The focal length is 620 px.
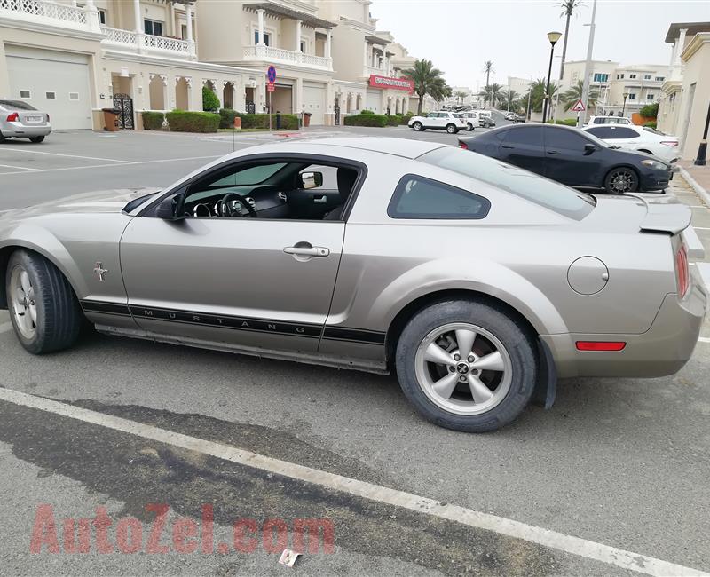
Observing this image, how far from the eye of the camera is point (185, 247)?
12.5ft

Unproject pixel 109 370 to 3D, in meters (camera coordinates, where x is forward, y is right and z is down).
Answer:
(4.20, -1.65, 0.55)

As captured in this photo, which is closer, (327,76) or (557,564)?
(557,564)

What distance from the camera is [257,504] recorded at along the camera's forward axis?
278cm

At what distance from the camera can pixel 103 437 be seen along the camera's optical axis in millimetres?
3330

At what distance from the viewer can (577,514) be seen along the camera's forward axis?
2742 mm

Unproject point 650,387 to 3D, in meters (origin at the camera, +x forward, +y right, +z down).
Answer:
(4.06, 1.93, 0.64)

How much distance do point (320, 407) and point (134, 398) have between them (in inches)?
45.1

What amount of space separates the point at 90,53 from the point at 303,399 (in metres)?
30.6

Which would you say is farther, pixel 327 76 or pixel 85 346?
pixel 327 76

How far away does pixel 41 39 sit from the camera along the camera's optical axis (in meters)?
26.8

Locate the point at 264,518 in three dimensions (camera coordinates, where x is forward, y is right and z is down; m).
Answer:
(2.69, -0.39, 0.99)

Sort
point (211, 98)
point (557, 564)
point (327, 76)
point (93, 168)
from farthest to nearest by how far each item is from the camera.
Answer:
point (327, 76), point (211, 98), point (93, 168), point (557, 564)

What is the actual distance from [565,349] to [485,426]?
1.97 ft

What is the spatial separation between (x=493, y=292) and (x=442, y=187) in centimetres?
69

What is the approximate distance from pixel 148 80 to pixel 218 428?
34.9 meters

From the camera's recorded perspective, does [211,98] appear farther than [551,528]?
Yes

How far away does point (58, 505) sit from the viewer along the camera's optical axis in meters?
2.75

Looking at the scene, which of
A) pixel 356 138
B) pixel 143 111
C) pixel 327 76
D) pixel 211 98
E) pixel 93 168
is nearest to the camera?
pixel 356 138

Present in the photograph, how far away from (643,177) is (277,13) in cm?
4275

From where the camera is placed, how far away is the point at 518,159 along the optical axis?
40.3ft

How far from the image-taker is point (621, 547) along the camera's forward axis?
2.53 m

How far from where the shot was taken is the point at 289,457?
3174 mm
